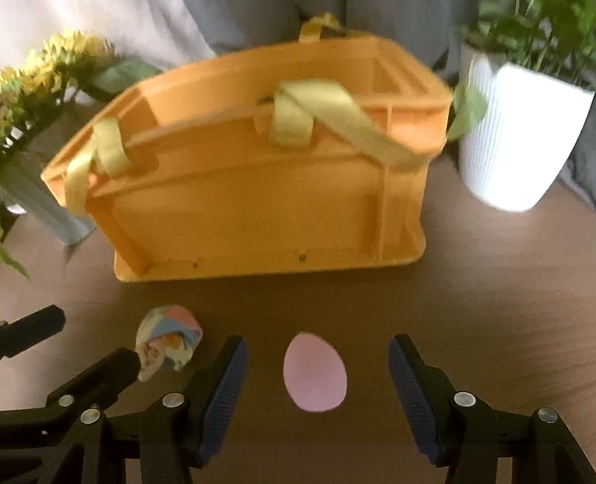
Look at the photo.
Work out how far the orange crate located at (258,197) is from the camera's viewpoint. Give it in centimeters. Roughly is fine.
20

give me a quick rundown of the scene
A plastic bin with ribbon on it sits on a brown wood-look tabletop, with yellow flowers on the left and a potted leafy plant on the right. In front of it are an egg-shaped object and a small crumpled multicolored item. Black gripper parts show along the bottom and left edges, and grey fabric hangs behind.

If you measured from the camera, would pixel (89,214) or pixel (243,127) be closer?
pixel (243,127)

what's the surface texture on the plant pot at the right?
Fine vertical ribs

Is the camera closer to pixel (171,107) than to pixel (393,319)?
no

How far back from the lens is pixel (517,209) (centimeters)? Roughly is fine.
26

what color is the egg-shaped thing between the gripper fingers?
Light pink

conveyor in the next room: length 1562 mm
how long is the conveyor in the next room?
The conveyor in the next room is 1562 mm long.

